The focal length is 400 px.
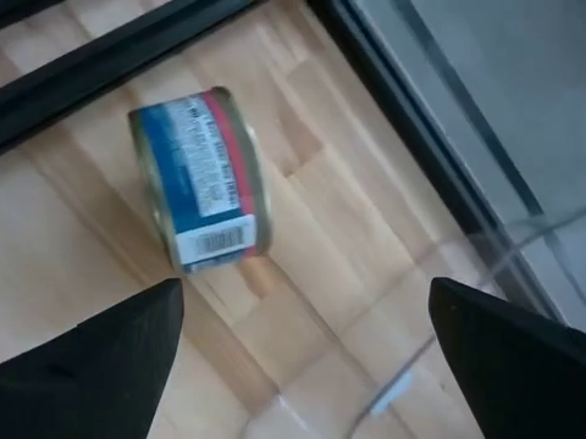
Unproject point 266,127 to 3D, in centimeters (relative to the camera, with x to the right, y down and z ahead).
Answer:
(-1.7, -5.8, 25.0)

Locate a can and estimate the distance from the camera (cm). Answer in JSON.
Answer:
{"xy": [203, 177], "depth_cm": 15.4}

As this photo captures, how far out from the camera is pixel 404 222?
0.285 meters

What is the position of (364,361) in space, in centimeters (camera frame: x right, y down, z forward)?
(4.6, 9.3, 25.9)

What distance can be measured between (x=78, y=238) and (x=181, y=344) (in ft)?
0.257

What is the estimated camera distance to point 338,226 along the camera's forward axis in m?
0.263

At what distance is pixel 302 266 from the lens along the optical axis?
0.815 ft

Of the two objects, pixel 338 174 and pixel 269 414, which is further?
pixel 338 174

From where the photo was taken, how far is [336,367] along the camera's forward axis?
0.250m

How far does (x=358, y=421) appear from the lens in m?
0.253

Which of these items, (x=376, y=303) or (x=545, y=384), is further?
(x=376, y=303)

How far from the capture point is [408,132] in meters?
0.289

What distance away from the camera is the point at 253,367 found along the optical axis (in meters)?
0.228

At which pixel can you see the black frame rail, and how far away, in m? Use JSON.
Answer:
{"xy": [62, 92], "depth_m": 0.190}

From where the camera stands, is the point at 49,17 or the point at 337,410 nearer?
the point at 49,17

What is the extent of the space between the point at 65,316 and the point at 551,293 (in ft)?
1.118

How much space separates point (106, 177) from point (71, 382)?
17.4cm

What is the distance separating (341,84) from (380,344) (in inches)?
7.07

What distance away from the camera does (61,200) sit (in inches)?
7.79
